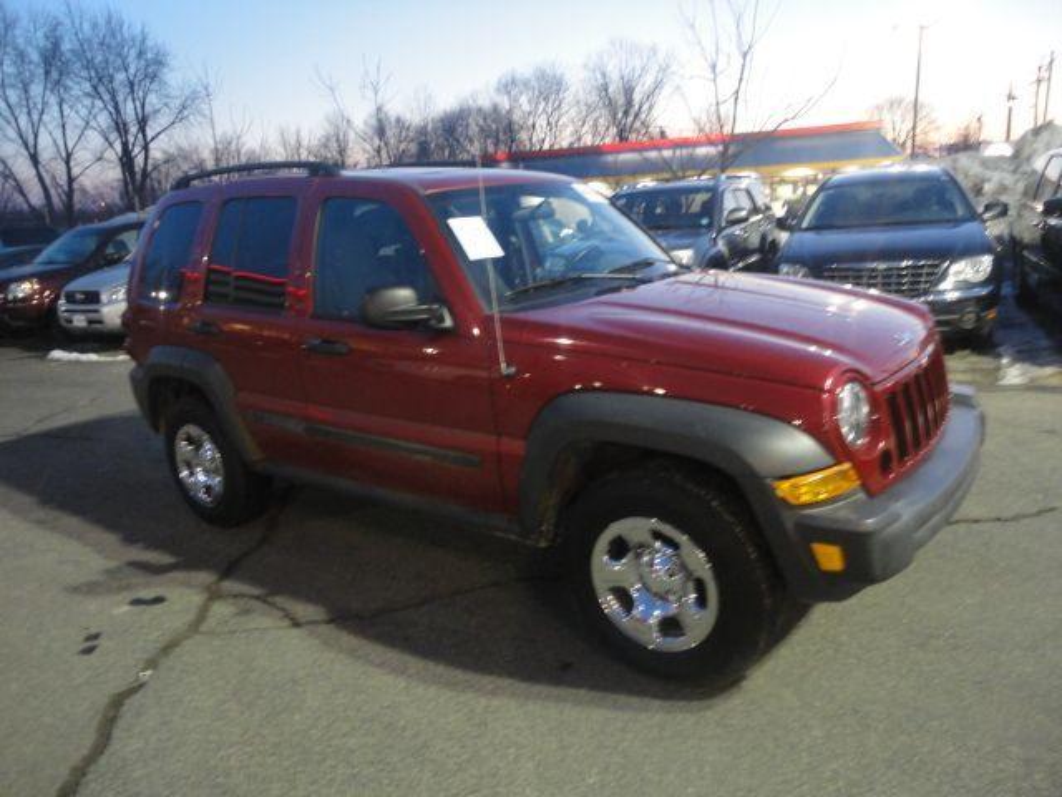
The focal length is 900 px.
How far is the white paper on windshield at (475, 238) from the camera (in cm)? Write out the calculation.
Edges: (447, 219), (503, 255)
Actual size ≈ 27.2 cm
Size in the image = sqrt((503 - 447)^2 + (255 - 219)^2) = 67 px
Depth = focal length * actual size / size in the image = 900 * 27.2 / 67 = 365.4 cm
